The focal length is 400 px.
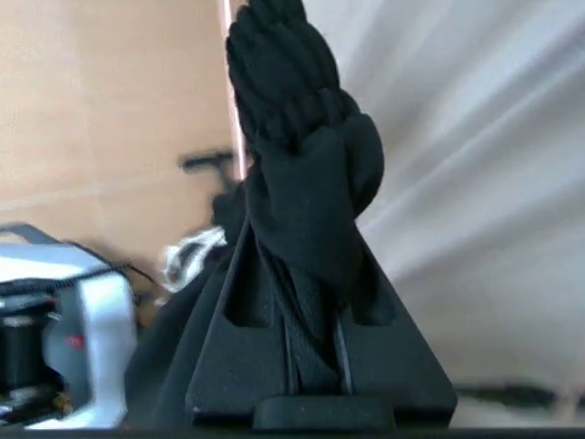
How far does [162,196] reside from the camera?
1150 mm

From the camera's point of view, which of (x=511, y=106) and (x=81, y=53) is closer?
(x=511, y=106)

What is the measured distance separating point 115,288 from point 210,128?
64.3 cm

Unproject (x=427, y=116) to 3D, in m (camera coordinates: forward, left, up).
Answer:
(0.879, -0.295, 0.227)

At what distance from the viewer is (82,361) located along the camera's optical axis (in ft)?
2.502

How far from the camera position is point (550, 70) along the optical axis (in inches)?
23.50

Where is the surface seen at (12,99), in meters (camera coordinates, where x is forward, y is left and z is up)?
(1.097, 0.834, 0.359)

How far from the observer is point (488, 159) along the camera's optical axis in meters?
0.756

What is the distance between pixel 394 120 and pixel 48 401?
99.5 cm

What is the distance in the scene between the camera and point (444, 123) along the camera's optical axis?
32.75 inches

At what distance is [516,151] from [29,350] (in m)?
1.013

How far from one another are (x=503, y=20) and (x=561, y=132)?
20.3cm

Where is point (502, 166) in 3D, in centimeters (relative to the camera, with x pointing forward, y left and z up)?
(74.3, -38.6, 9.8)

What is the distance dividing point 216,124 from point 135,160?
0.285 metres

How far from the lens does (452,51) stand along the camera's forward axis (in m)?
0.759

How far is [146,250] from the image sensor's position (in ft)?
3.567

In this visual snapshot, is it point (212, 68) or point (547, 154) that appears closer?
point (547, 154)

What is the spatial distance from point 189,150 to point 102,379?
2.333 ft

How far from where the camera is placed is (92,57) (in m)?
1.213

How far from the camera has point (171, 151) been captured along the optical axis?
1.199 meters

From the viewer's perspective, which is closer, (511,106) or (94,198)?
(511,106)
